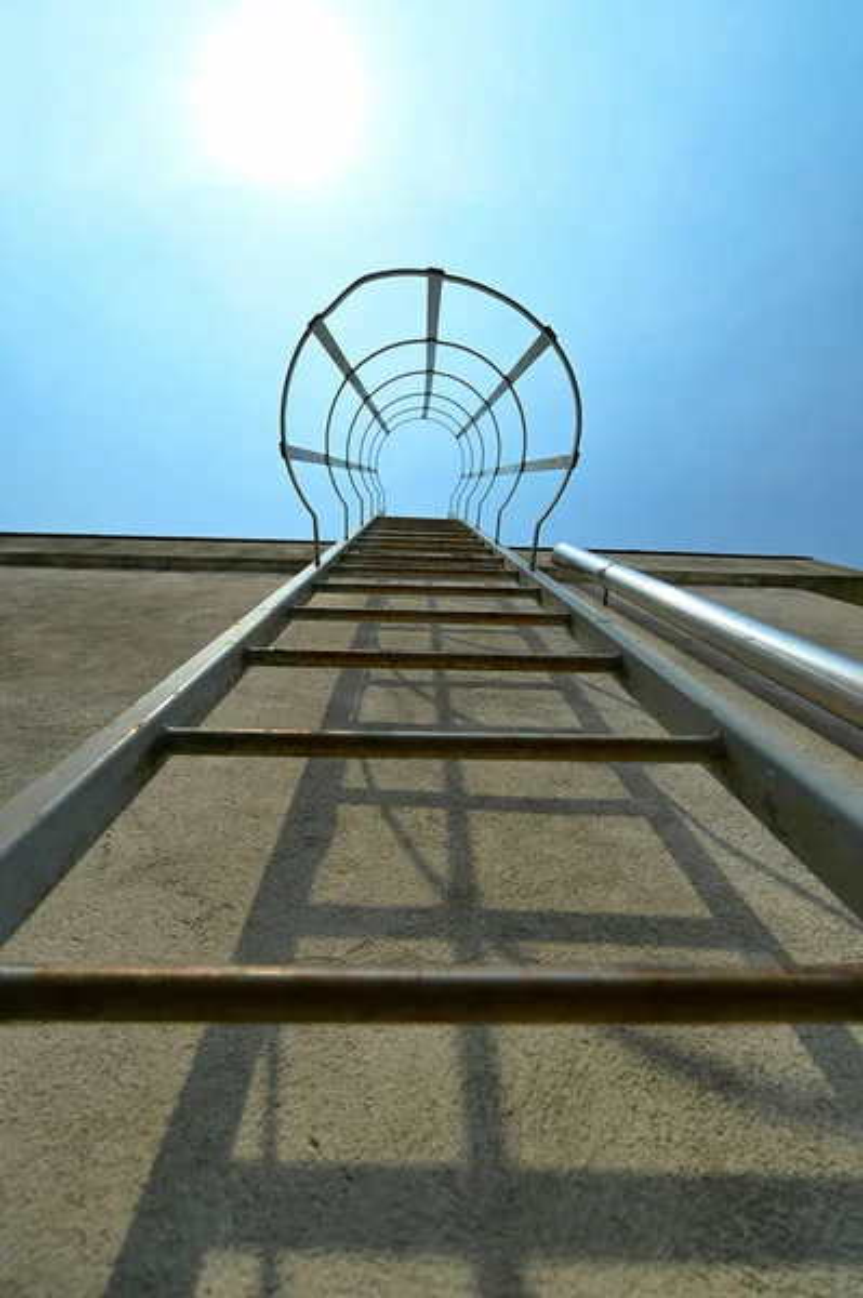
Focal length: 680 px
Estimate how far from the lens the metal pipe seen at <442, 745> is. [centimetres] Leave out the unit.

54.6

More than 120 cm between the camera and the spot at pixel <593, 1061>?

no

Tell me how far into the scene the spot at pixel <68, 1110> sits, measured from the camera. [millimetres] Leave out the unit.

434

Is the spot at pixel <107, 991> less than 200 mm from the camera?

no

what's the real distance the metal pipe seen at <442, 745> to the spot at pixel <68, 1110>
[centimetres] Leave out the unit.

34.1

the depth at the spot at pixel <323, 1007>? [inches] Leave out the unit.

13.5

